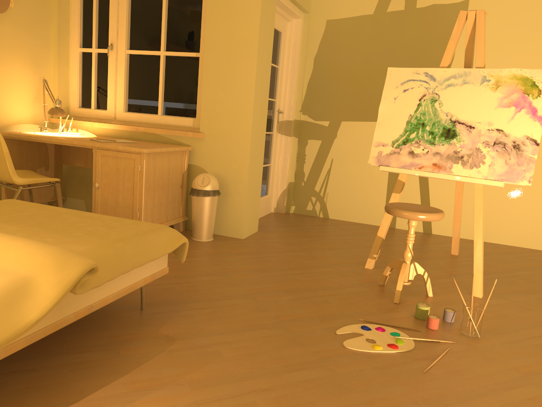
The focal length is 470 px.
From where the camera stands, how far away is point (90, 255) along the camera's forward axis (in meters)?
1.83

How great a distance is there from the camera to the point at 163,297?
100 inches

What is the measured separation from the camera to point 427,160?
3.17m

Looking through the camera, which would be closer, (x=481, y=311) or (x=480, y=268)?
(x=481, y=311)

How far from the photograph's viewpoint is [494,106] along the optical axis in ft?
9.81

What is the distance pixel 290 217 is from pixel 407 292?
7.11 ft

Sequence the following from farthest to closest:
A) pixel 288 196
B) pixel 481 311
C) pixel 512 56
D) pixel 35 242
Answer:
1. pixel 288 196
2. pixel 512 56
3. pixel 481 311
4. pixel 35 242

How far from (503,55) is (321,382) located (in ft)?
12.4

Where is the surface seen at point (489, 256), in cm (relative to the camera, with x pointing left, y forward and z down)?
(-188, 404, 46)

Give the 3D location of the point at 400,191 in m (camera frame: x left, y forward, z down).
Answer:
(-0.92, 3.32, -0.09)

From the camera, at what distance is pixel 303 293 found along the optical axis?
110 inches

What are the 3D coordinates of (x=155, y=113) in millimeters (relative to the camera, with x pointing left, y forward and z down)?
(1030, 4200, -803)

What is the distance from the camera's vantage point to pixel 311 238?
13.5 ft

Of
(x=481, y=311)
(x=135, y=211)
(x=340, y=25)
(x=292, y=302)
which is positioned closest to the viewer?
(x=481, y=311)

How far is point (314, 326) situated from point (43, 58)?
3.48 meters

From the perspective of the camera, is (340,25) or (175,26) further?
(340,25)

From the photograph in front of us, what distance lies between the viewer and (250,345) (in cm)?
210

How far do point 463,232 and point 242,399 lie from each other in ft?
11.8

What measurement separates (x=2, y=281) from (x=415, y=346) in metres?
1.76

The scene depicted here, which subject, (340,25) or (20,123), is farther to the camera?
(340,25)

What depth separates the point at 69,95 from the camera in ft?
14.7

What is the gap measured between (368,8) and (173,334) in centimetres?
384

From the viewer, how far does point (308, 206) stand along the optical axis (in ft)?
16.9
